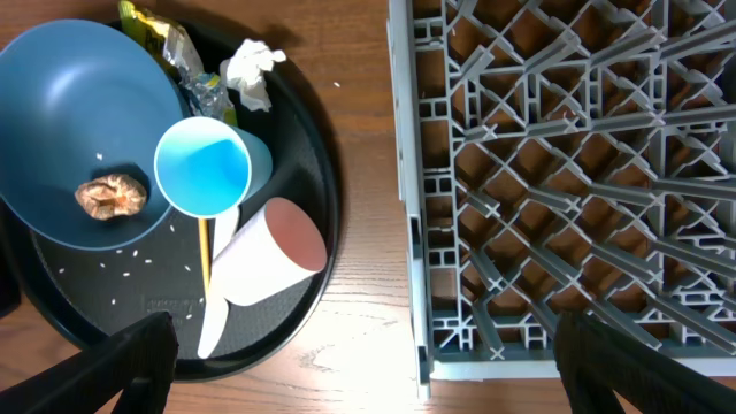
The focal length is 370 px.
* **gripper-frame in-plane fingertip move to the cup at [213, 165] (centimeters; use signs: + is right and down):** -14, 4
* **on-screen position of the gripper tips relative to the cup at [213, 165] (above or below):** below
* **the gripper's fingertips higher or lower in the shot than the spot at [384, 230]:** lower
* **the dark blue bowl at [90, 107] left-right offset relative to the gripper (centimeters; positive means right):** -28
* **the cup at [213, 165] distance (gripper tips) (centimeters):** 29
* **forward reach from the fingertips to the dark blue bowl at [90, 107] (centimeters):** 30
